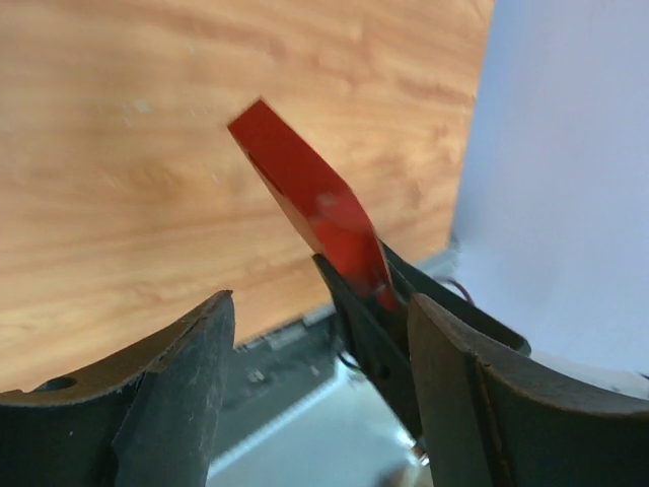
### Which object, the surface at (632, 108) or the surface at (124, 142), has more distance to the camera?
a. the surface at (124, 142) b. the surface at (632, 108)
b

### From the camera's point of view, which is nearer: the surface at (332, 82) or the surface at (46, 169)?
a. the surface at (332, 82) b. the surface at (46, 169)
b

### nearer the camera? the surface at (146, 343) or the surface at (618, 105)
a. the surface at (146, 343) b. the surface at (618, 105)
a

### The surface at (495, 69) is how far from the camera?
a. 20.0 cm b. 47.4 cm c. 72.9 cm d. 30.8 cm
c

